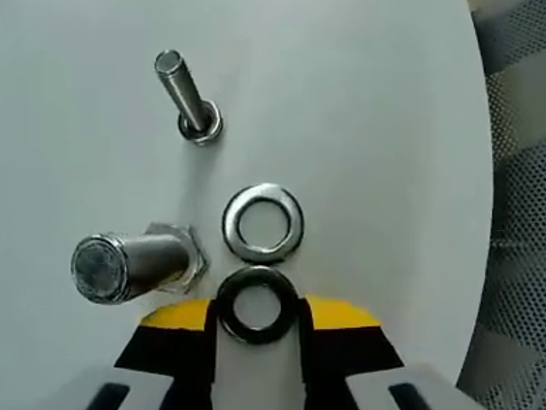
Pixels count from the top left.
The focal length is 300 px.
Question: What's the range from the camera to point x=304, y=285 (centimeters)? Round it.
Answer: 13 cm

Question: What's the straight distance from point x=115, y=91 over to point x=329, y=351 (centimeters)? Round it.
Answer: 16 cm

Question: Could you figure out which of point x=329, y=351 and point x=450, y=67 is farther away?
Answer: point x=450, y=67

Question: What's the z-distance of point x=115, y=91 from the camera (centimeters)? Round it.
Answer: 14 cm

Question: Tell me the distance from the camera to point x=158, y=205. Use centimeters. Round it.
Answer: 14 cm

Question: Point x=185, y=122: less than 6 cm from camera? Yes or no?
Answer: no

